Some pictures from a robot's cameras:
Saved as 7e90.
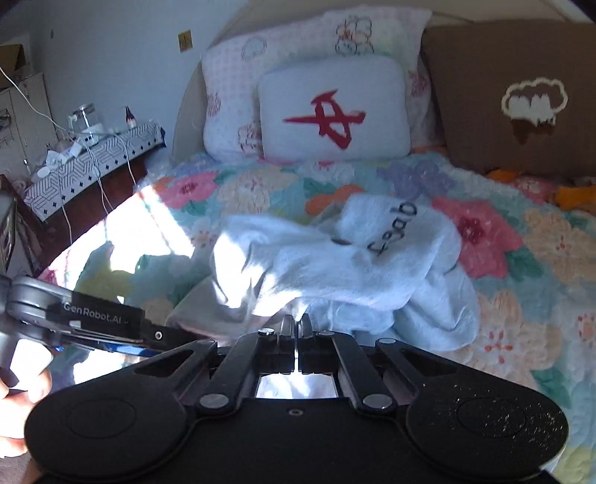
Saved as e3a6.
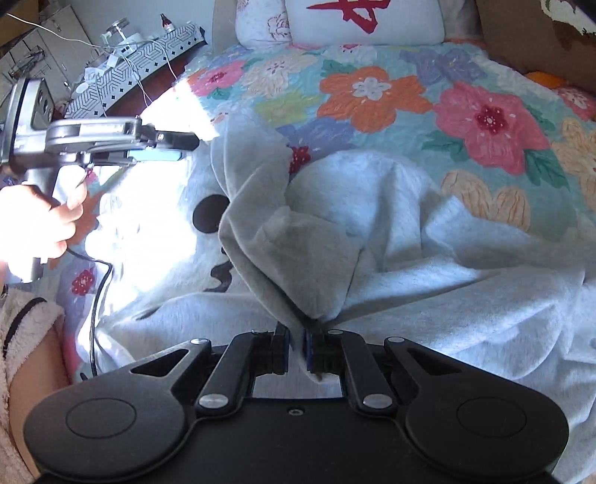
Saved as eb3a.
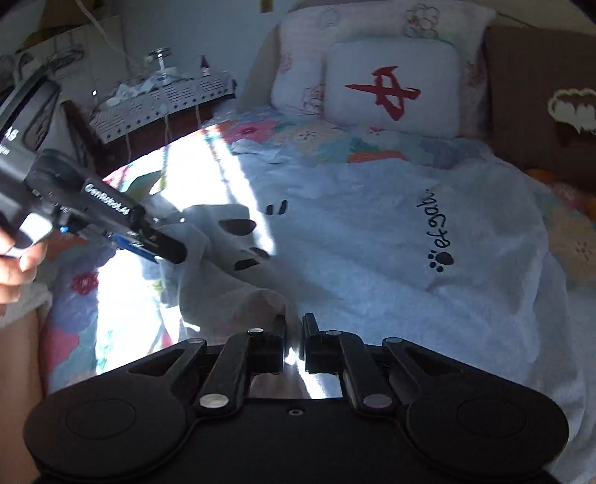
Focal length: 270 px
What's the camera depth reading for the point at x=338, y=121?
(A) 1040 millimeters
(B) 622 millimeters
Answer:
(B)
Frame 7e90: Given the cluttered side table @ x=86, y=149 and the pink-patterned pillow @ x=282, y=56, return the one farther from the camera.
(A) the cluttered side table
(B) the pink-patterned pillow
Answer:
(A)
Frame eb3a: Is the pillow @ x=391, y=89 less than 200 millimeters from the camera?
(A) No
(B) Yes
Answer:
(A)
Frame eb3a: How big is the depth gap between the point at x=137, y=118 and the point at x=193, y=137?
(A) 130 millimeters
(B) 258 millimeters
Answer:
(B)
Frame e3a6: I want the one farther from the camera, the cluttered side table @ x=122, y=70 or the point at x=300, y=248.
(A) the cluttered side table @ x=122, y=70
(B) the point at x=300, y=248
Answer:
(A)
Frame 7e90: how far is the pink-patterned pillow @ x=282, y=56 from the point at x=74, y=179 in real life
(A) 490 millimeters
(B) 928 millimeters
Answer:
(B)
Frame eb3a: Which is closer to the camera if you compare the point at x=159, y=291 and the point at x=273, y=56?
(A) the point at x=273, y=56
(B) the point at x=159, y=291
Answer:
(B)
